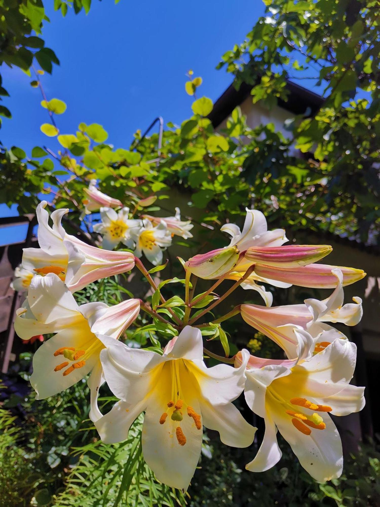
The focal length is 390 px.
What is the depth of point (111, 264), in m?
0.465
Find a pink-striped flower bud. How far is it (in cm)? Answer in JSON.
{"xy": [310, 275], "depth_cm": 43.1}
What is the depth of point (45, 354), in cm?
40.3
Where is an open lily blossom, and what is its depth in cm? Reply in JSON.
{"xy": [172, 403], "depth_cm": 39.0}
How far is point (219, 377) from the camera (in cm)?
35.8
